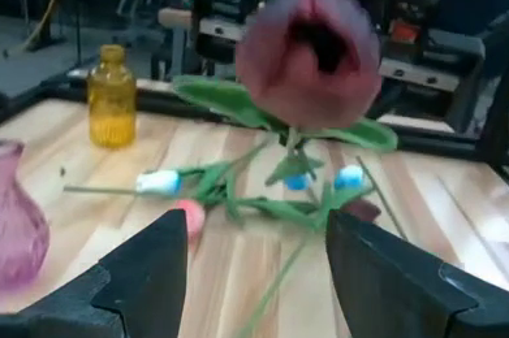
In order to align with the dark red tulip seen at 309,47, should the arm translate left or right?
Right!
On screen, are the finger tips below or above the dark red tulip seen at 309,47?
The finger tips appear below the dark red tulip seen at 309,47 in the image.
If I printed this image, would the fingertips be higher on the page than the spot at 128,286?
Yes.
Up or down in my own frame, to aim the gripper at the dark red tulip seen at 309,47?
It's up in the gripper's frame.
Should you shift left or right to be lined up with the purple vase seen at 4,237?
Pretty sure it's left.
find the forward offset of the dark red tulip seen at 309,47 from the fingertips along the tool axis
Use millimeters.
Around 86 mm forward.
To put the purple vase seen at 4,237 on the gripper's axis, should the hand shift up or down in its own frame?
The gripper should go down.
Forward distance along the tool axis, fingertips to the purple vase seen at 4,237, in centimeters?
16.1 cm or so.
